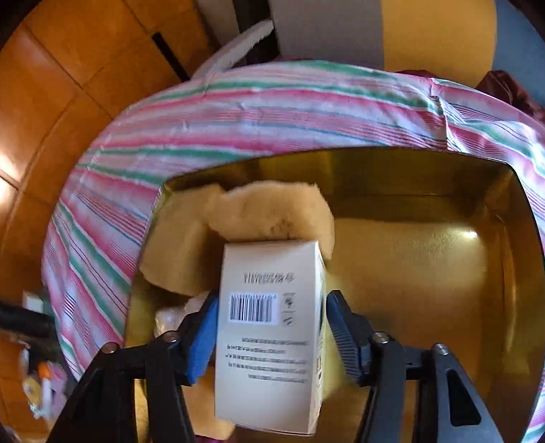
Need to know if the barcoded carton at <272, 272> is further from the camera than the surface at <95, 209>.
No

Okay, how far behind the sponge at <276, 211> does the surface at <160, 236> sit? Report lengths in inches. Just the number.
1.4

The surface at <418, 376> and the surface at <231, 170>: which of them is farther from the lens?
surface at <231, 170>

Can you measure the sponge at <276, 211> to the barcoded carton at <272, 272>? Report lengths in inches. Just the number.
1.1

